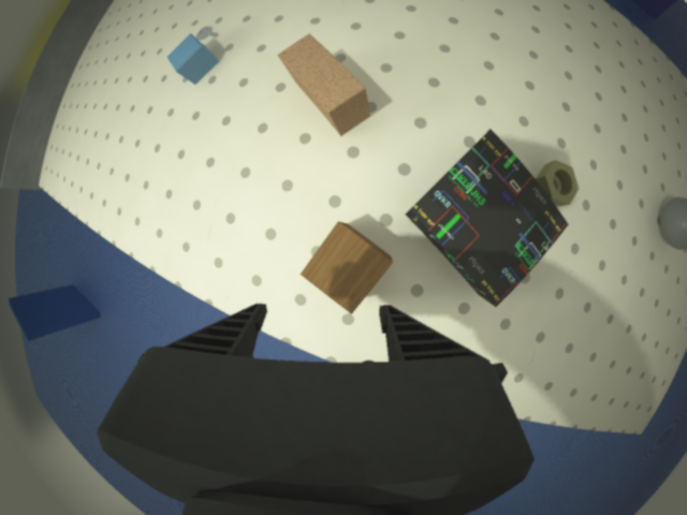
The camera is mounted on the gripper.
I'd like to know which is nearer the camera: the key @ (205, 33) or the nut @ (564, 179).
The nut.

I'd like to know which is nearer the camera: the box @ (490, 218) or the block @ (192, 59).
The box.

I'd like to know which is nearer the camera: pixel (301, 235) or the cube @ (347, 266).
The cube @ (347, 266).

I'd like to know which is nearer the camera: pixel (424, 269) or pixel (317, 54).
Pixel (317, 54).

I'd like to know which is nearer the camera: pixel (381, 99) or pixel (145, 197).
Pixel (381, 99).

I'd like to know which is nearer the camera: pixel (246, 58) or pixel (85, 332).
Pixel (246, 58).

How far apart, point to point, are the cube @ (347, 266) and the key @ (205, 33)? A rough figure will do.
~37 centimeters.

